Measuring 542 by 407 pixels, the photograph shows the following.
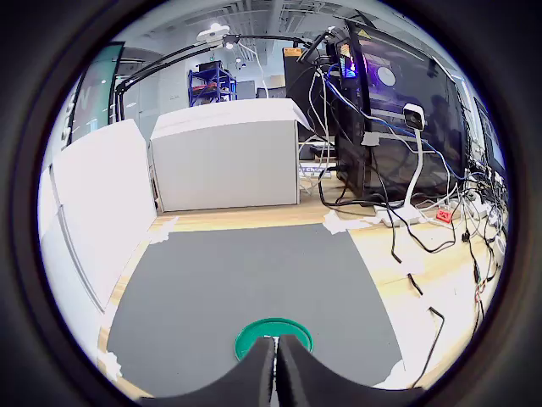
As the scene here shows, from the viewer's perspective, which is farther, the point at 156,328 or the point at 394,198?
the point at 394,198

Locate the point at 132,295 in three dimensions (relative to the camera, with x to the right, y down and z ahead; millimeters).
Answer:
(-227, 137, 286)

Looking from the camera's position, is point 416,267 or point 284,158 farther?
point 284,158

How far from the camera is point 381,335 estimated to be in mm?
210

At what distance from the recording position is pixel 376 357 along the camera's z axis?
0.180 m

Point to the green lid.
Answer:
(284, 331)

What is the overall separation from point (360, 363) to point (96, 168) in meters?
0.472

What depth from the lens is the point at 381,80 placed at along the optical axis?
401 mm

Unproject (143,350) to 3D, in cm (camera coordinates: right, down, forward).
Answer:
(-16.7, 18.1, 18.9)

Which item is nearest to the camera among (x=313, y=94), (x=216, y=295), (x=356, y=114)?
(x=216, y=295)

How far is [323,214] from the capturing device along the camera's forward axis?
1.636 ft

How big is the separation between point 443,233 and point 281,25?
4.726m

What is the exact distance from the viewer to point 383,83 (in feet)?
1.325

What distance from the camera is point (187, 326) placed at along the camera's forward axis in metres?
0.247

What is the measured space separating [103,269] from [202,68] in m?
4.470

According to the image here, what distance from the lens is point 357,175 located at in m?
0.521

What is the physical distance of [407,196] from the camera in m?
0.441

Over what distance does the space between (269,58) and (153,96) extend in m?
3.011
